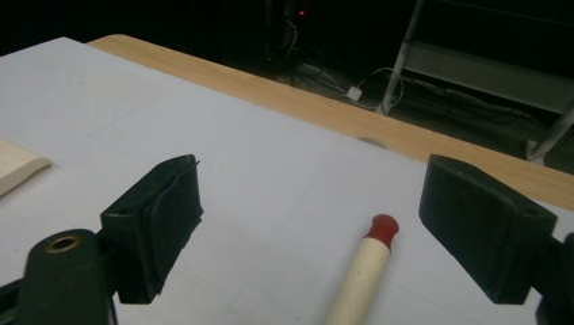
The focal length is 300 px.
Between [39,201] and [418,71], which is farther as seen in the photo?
[418,71]

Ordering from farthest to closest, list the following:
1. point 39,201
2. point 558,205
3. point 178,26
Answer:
point 178,26
point 558,205
point 39,201

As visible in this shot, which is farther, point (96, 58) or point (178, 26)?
point (178, 26)

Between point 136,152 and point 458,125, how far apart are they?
1671 millimetres

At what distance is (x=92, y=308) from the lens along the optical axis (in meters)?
0.046

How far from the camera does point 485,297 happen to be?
0.698 ft

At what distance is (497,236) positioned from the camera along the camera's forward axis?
69 millimetres

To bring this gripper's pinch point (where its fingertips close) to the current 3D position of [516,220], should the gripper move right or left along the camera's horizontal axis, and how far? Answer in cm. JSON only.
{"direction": "right", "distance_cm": 4.2}

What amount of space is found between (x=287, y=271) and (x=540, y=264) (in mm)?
175

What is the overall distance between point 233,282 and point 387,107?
4.907 feet

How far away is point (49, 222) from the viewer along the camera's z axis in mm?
238

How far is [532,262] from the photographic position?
0.066 metres

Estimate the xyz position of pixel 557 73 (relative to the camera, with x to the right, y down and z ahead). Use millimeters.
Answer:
(1114, -364, 1205)

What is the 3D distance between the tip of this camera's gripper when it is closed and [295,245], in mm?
137

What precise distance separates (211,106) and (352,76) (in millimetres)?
1540

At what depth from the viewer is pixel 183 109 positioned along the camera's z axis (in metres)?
0.366

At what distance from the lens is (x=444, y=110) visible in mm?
1664

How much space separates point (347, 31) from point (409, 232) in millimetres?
1636

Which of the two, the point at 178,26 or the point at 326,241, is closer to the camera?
the point at 326,241

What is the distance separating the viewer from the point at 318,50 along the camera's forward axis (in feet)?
6.181

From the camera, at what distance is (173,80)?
416 millimetres

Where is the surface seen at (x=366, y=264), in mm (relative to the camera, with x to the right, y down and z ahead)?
(55, 71, 203)

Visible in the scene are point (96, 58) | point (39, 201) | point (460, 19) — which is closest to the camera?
point (39, 201)

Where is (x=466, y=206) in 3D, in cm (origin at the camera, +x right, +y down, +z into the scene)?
(4.9, 1.2, 7.9)

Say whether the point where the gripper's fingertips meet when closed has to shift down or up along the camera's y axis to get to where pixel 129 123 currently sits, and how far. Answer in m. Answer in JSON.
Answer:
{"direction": "up", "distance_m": 0.051}

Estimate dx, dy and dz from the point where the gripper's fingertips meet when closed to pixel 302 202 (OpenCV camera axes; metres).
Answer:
(0.006, 0.030, 0.157)

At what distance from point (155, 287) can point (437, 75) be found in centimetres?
163.6
